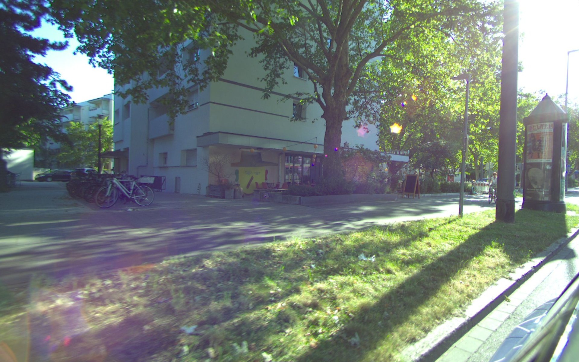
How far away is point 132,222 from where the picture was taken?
21.1ft

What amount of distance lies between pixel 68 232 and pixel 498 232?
31.0 feet

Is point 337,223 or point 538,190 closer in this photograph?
point 337,223

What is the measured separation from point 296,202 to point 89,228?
690cm

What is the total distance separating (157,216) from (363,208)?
6816 mm

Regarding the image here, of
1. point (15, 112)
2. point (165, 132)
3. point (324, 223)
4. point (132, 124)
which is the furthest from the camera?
point (132, 124)

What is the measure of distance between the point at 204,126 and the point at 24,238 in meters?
12.4

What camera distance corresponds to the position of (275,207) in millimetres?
9890

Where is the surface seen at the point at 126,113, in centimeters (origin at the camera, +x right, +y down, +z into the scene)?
(-1320, -508, 2476)

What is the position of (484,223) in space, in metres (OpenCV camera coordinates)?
(5.58, 1.24, 8.39)

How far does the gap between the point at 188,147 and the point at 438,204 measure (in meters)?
14.0

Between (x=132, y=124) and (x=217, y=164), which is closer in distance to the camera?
(x=217, y=164)

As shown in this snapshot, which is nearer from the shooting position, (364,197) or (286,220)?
(286,220)

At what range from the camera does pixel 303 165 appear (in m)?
22.0

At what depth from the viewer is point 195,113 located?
17.5 metres

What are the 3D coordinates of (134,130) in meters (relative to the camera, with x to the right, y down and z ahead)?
(-11.59, -3.49, 22.98)

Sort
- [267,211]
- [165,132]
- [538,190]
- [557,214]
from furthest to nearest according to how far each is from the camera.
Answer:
[165,132] → [538,190] → [557,214] → [267,211]

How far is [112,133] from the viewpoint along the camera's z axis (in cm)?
2704

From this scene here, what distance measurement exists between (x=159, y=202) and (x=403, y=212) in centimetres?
857

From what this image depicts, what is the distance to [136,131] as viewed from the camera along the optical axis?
23078 millimetres

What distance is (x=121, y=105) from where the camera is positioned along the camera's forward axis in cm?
2454

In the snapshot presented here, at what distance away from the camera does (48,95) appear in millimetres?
24672

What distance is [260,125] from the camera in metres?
18.4
